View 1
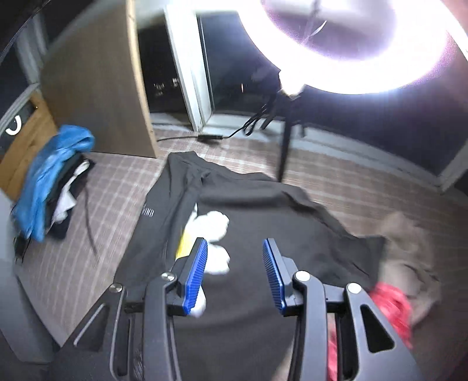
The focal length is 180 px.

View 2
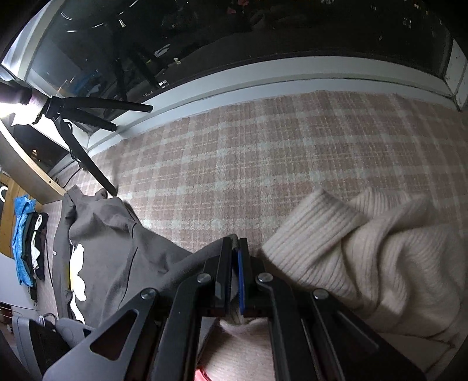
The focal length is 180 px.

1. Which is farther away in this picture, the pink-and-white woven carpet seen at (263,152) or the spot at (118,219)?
spot at (118,219)
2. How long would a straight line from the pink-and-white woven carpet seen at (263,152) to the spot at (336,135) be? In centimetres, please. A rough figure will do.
8
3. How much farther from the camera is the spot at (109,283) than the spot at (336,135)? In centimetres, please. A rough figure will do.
2
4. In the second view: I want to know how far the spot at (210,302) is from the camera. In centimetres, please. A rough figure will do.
6
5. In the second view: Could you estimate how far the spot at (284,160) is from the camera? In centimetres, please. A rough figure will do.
16
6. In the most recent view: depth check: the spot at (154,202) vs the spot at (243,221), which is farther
spot at (154,202)
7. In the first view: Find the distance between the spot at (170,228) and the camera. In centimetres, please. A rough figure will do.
30
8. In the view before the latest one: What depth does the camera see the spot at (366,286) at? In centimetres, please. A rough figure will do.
19
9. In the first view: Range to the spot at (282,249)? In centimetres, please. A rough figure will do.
27
